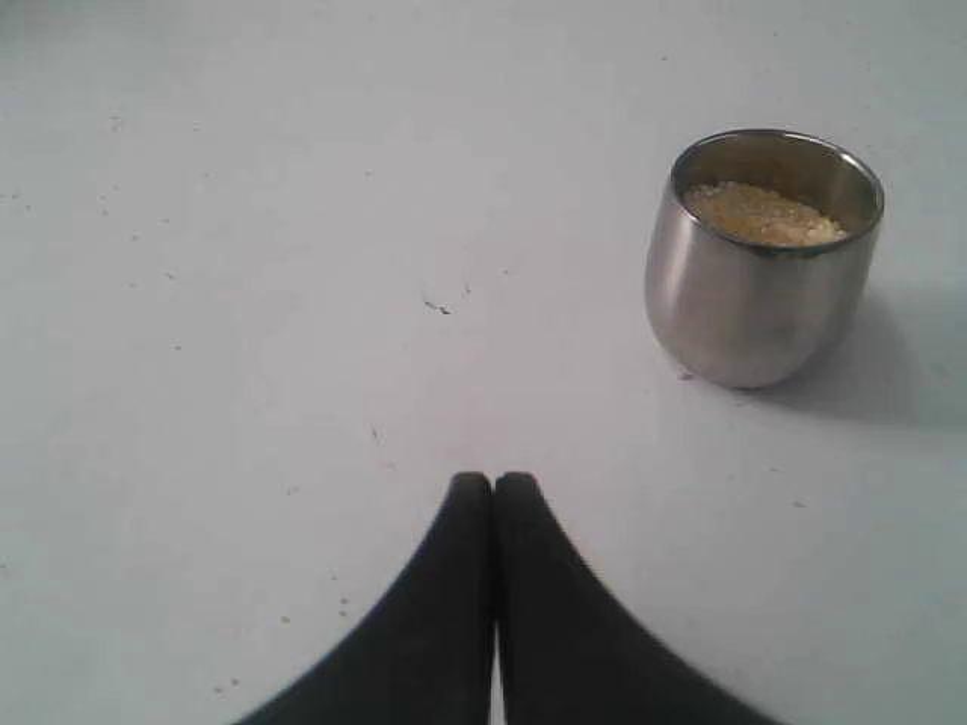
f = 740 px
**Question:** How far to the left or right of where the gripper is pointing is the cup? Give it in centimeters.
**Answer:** right: 8.1

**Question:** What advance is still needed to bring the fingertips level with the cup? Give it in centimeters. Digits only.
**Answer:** 11.4

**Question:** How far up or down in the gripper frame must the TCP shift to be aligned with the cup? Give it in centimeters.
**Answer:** up: 1.3

